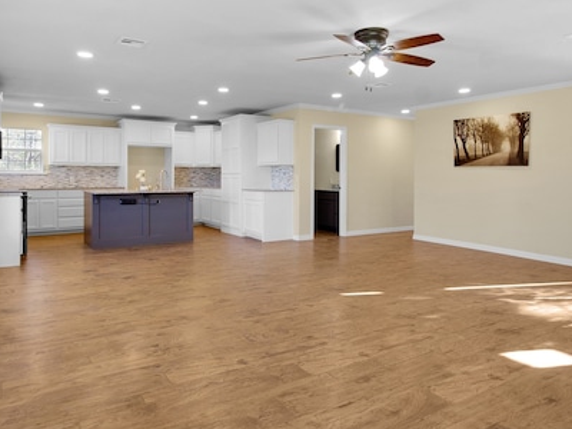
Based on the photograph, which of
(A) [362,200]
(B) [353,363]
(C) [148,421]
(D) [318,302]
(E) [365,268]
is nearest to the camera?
(C) [148,421]

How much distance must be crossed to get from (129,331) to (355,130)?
6.53 meters

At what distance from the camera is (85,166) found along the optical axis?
9.52 m

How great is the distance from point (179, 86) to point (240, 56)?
199 cm

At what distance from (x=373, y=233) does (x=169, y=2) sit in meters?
6.79

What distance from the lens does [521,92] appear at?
6658mm

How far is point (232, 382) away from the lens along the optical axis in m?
2.65

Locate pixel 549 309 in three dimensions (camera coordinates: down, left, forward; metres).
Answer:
(0.87, -2.43, 4.22)

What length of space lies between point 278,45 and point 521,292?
364 cm

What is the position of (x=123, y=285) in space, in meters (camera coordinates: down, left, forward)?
(0.77, 1.79, 4.84)

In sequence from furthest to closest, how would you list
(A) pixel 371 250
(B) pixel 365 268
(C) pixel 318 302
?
(A) pixel 371 250, (B) pixel 365 268, (C) pixel 318 302

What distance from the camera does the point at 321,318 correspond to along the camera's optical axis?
3.83 metres

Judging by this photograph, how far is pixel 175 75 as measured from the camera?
18.9 ft

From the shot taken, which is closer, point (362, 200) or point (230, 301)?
point (230, 301)

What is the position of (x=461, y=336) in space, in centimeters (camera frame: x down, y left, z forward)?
(92, -133, 346)

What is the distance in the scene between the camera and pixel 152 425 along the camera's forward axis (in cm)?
219

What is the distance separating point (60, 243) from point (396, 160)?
6850mm

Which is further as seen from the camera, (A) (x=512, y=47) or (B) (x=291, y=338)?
(A) (x=512, y=47)

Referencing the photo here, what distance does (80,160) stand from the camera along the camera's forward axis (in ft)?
30.0

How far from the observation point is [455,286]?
5.00 metres

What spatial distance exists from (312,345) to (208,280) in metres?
2.16

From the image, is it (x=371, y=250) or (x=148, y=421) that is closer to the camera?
(x=148, y=421)

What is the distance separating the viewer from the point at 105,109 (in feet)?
28.3
